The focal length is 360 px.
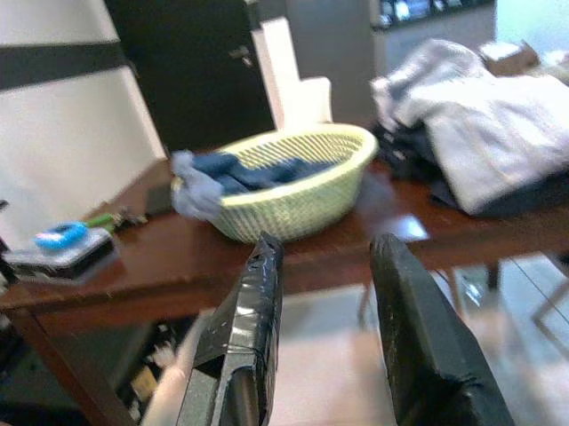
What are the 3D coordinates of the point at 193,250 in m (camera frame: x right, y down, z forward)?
(-0.127, 0.053, 0.493)

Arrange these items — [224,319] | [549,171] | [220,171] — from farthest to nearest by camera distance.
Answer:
[220,171] → [549,171] → [224,319]

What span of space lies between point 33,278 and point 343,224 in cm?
45.1

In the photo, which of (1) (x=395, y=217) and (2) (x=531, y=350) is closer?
(1) (x=395, y=217)

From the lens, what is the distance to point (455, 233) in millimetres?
389

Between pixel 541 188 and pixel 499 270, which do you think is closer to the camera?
pixel 541 188

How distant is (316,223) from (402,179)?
17.1 centimetres

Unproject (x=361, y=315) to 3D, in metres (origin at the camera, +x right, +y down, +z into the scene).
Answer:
(0.244, 0.339, 1.182)

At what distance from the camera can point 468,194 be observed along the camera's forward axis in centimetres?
38.8

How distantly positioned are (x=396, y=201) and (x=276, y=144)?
237 millimetres

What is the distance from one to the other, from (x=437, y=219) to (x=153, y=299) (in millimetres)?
360

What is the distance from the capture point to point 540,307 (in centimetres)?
106.4

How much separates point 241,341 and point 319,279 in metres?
0.371

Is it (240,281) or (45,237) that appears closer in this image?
(240,281)

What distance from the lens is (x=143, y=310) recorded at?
0.468 m

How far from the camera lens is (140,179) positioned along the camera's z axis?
91.7cm

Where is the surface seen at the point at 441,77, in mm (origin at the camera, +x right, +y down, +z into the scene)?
(206, -180, 480)

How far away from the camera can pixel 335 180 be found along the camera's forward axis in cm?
40.2

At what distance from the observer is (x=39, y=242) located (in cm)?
50.8

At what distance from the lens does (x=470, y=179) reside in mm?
383

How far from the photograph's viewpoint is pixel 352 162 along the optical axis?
0.410m

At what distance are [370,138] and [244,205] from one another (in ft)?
0.617

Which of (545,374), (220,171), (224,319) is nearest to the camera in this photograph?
(224,319)
